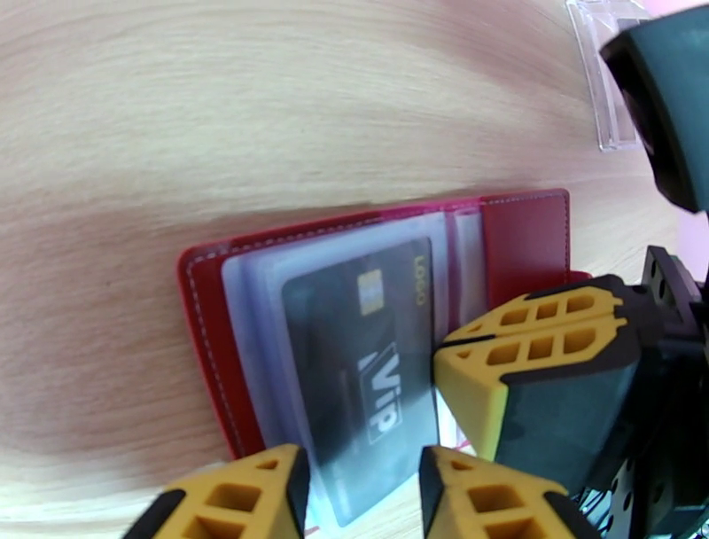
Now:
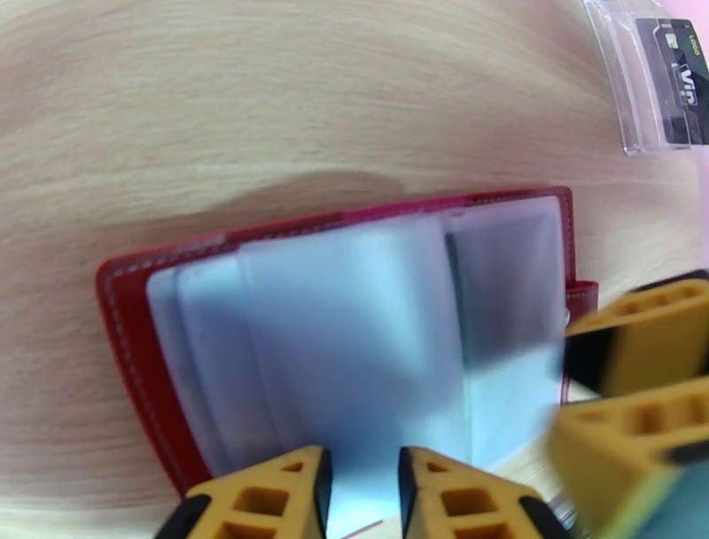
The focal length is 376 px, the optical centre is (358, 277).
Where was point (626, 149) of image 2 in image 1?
[601, 146]
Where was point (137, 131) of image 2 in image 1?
[153, 158]
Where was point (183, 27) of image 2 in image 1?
[189, 52]
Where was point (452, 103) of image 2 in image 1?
[438, 118]
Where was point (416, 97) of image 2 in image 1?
[406, 115]
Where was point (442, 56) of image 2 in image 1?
[430, 72]
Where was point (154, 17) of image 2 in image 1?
[161, 42]
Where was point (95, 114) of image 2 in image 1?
[110, 142]
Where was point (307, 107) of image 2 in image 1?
[308, 130]
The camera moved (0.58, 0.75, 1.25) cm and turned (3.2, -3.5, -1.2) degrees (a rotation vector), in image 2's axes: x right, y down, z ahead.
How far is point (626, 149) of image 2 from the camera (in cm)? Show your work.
In image 1: (601, 146)
Lens distortion: too large to triangulate
Estimated depth ≈ 16.8 cm
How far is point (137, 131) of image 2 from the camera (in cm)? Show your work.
In image 1: (153, 158)
Lens distortion: too large to triangulate
Estimated depth ≈ 6.7 cm
